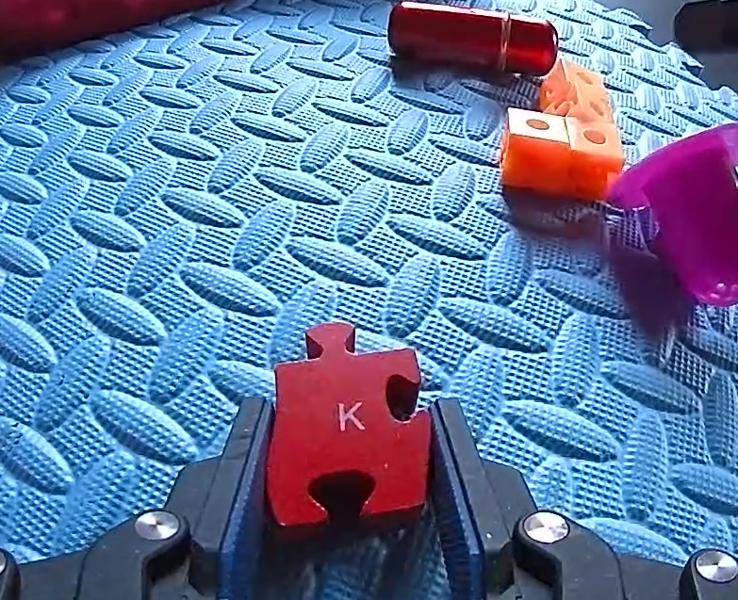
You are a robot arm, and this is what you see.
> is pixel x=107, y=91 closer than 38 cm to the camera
Yes.
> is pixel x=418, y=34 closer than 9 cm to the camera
No.
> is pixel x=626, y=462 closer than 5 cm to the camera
No.
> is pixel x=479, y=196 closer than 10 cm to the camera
No.
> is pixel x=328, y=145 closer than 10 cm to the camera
No.
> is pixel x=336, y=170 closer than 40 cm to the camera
Yes.
